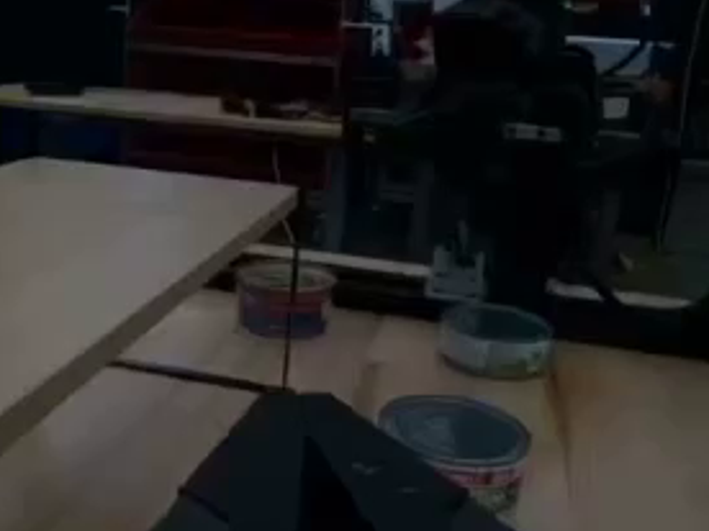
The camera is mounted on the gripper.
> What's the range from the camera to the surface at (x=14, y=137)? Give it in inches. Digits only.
122.3
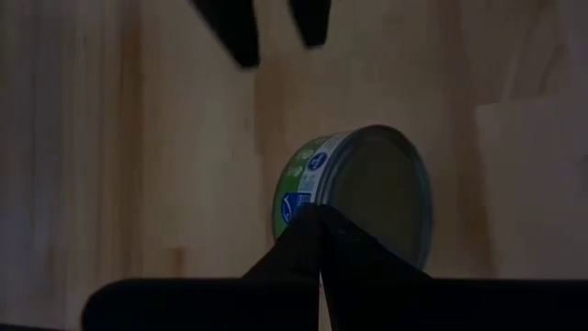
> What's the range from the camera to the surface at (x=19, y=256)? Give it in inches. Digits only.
11.7
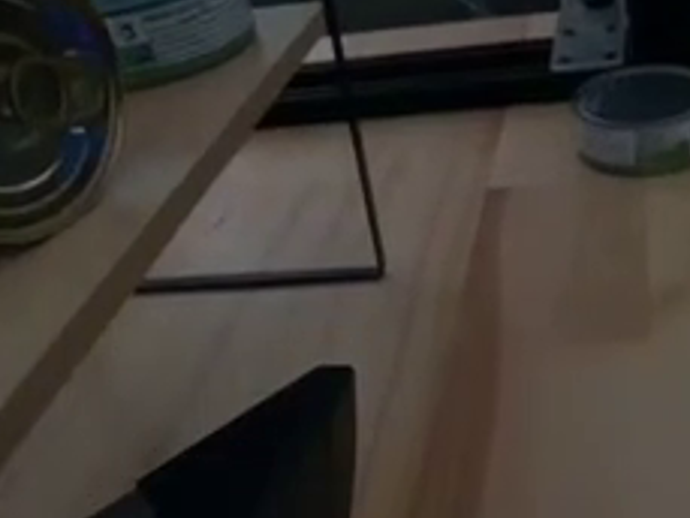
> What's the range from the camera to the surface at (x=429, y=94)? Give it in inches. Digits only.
26.9
